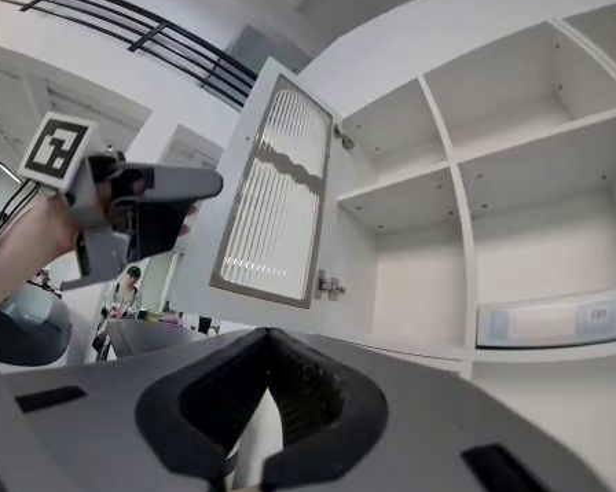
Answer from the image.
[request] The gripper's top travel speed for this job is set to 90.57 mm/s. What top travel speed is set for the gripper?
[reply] 90.57 mm/s
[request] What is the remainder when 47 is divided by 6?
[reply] 5
[request] Given the surface at [242, 243] and the door at [272, 193], return the one farther from the camera.
[reply] The door at [272, 193]
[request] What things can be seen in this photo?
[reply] A white cabinet with shelves and a ribbed glass door, a clear-looking package on a shelf, a black railing, a person in the background, and a second gripper device with a black and white marker near someone's arm.
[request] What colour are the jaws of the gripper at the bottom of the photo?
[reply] Black
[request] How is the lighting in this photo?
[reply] The scene is brightly lit, with mostly white surfaces.
